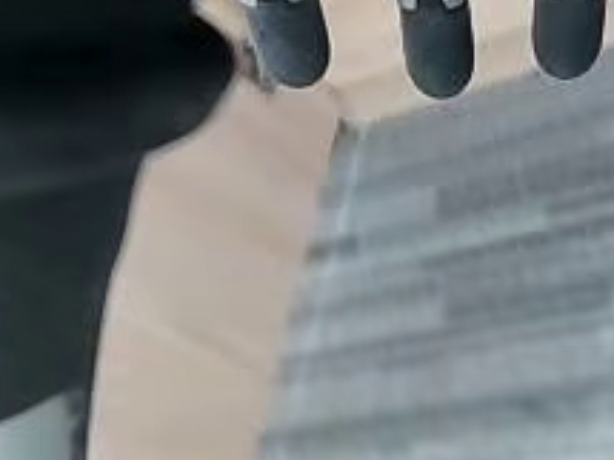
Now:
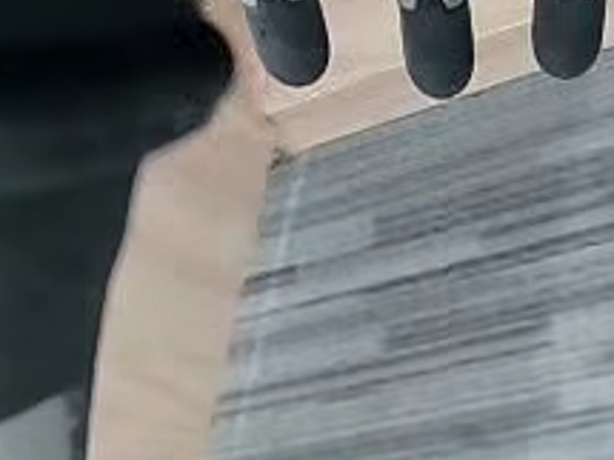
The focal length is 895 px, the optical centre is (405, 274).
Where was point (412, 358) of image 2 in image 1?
[473, 330]
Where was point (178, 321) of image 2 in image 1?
[243, 283]
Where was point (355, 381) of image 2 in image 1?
[414, 350]
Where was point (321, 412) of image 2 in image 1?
[378, 380]
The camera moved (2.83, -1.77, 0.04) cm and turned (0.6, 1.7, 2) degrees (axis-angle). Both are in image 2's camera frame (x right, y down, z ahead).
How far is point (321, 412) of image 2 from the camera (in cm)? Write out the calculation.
In image 1: (378, 380)
Lens distortion: small
With the camera's turn undone = (378, 380) rotated by (-0.6, -1.7, -2) degrees = (355, 391)
Disparity in x = 355 - 321 = 34 px
Pixels from centre = 355 - 405 = -50 px
Depth = (focal length * move right - pixels from centre * move ahead) / disparity = (895 * 2.83 - (-50) * 0.04) / 34 = (2532.85 - (-2)) / 34 = 2534.85 / 34 = 74.6 cm
